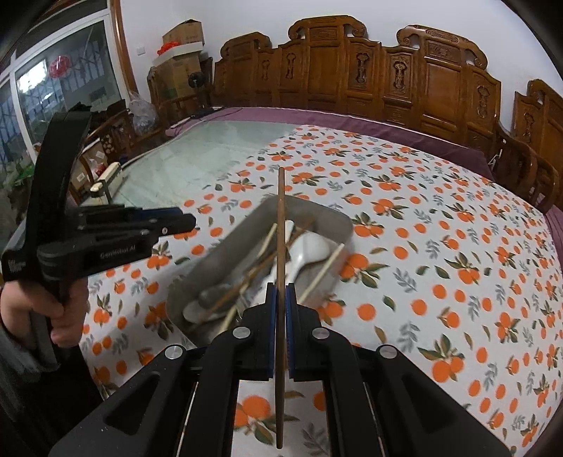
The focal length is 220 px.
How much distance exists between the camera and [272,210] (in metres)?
0.295

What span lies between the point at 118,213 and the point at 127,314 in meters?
0.161

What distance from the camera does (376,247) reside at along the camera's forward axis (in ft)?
0.896

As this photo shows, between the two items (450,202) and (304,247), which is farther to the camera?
(450,202)

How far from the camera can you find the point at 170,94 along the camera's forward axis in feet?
4.621

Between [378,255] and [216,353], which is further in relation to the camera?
[378,255]

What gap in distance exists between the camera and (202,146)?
0.626 metres

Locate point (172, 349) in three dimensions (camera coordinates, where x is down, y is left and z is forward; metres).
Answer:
(0.042, 0.040, 0.065)

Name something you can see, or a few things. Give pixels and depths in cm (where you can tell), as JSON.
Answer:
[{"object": "window", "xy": [53, 84]}, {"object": "metal tray", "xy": [232, 243], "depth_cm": 25.4}]

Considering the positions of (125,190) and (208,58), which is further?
(208,58)

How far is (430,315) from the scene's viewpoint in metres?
0.194

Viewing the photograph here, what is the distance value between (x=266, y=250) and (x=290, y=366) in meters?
0.215

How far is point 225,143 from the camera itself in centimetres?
61.1

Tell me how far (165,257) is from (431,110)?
126.3 cm

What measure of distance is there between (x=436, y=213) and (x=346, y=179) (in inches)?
7.17

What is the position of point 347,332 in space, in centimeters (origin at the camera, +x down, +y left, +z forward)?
(9.9, -7.0, 20.2)

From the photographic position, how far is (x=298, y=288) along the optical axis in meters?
0.244

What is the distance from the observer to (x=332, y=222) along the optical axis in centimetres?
26.4
